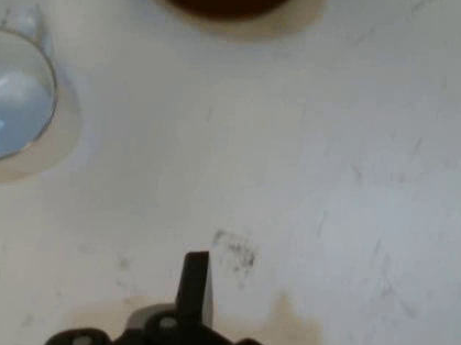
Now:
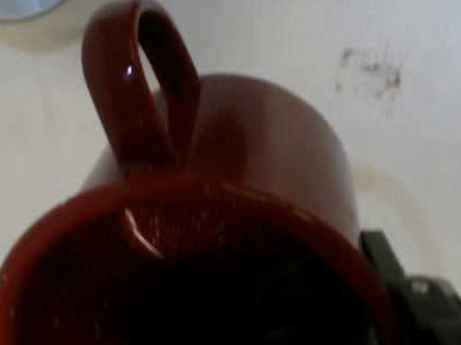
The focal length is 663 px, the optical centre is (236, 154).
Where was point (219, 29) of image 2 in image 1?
[129, 194]
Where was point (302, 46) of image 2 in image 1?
[187, 221]
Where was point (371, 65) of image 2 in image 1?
[235, 245]
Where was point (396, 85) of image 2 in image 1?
[250, 264]
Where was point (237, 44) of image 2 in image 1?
[140, 209]
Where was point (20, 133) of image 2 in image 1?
out of view
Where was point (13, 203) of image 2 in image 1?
out of view
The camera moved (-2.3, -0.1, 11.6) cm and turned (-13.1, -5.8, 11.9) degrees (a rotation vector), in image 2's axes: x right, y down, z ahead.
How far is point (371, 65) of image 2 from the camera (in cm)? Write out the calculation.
In image 1: (235, 245)
Lens distortion: small
Without the rotation = (235, 245) rotated by (13.1, 5.8, -11.9) degrees = (305, 85)
Shift in x = 305 − 371 = -66 px
Pixels from centre = 305 − 236 = 69 px
Depth = (focal length × move right − pixels from centre × move ahead) ÷ shift = (663 × (-2.3) − 69 × 11.6) ÷ (-66) = (-1524.9 − 800.4) ÷ (-66) = -2325.3 ÷ (-66) = 35.2 cm
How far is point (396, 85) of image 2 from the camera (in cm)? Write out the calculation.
In image 1: (250, 264)
Lens distortion: small
Without the rotation = (250, 264) rotated by (13.1, 5.8, -11.9) degrees = (324, 100)
Shift in x = 324 − 396 = -72 px
Pixels from centre = 324 − 236 = 88 px
Depth = (focal length × move right − pixels from centre × move ahead) ÷ shift = (663 × (-2.3) − 88 × 11.6) ÷ (-72) = (-1524.9 − 1020.8) ÷ (-72) = -2545.7 ÷ (-72) = 35.4 cm
